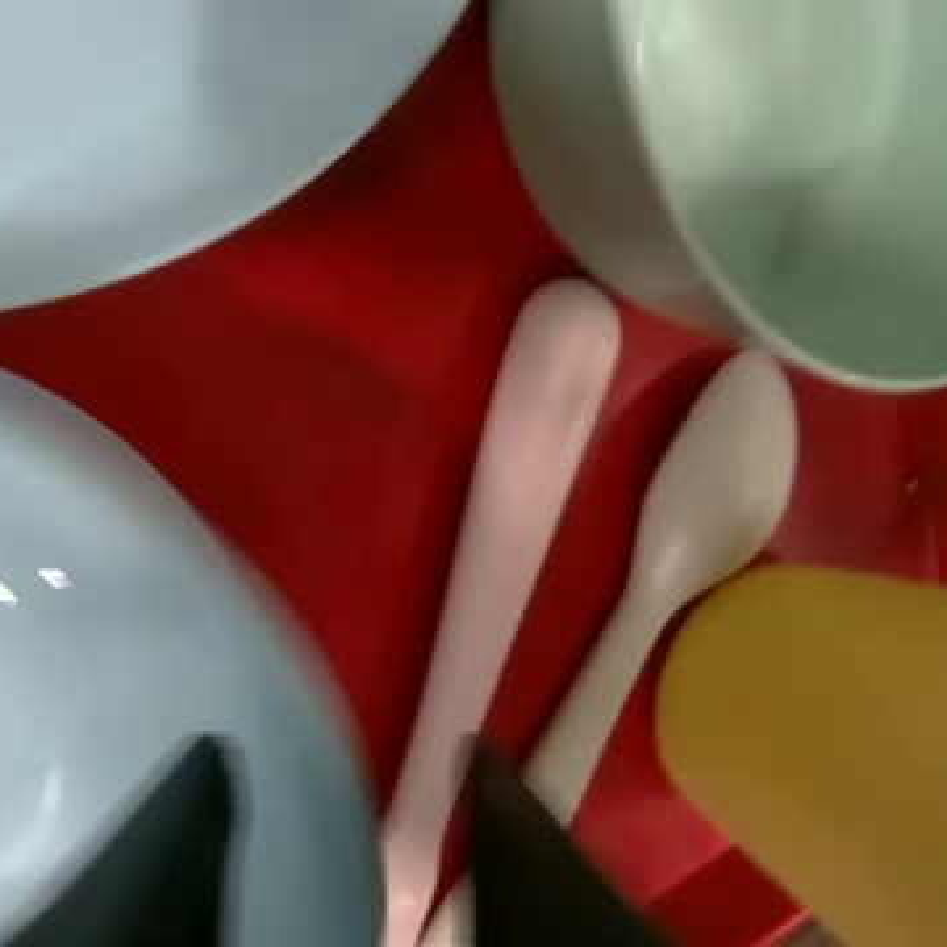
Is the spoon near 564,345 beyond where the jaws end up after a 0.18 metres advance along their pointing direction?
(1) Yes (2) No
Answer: 2
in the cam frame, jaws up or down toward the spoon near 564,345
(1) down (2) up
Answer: 2
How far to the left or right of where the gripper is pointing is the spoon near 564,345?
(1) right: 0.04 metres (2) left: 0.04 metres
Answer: 1
